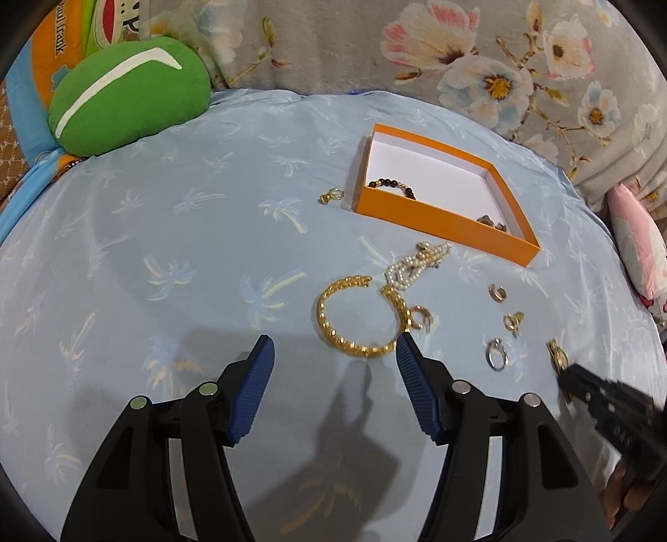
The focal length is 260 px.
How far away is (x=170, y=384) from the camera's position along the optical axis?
0.368ft

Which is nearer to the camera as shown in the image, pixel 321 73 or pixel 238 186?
pixel 238 186

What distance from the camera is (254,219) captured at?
0.208 meters

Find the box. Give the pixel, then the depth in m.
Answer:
(442,219), 0.218 m

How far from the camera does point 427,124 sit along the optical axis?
0.398m

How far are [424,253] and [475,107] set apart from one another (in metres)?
0.468

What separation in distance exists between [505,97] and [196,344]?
660mm

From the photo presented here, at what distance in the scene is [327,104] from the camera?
15.97 inches

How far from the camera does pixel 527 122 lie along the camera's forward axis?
1.307 ft

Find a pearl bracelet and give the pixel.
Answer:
[417, 264]

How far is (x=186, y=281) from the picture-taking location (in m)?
0.158

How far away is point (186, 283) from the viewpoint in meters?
0.157

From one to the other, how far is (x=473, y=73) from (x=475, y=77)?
0.034 ft

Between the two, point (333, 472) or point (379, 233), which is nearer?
point (333, 472)

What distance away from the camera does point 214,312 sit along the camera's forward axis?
0.484ft

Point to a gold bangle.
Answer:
(354, 318)

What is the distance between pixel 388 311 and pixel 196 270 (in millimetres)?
137

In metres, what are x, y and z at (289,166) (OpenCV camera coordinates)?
(-0.051, -0.122, 0.278)

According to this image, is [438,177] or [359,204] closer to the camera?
[359,204]

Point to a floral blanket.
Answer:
[459, 62]

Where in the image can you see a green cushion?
(124, 94)

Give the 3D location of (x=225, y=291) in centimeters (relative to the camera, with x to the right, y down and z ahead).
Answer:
(-7.2, 1.3, 15.9)

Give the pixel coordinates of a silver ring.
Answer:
(497, 358)
